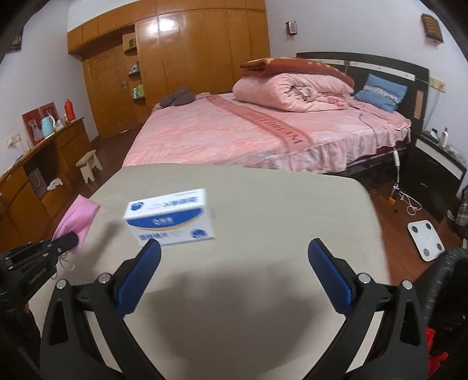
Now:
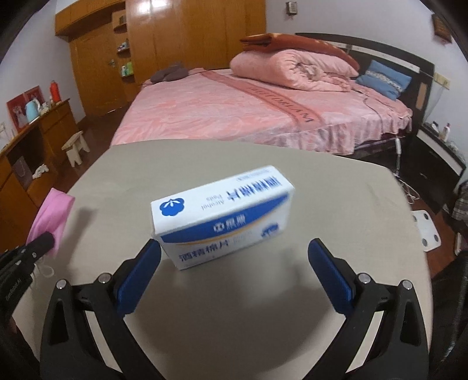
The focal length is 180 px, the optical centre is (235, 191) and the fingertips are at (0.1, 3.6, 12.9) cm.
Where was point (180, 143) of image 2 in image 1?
[180, 166]
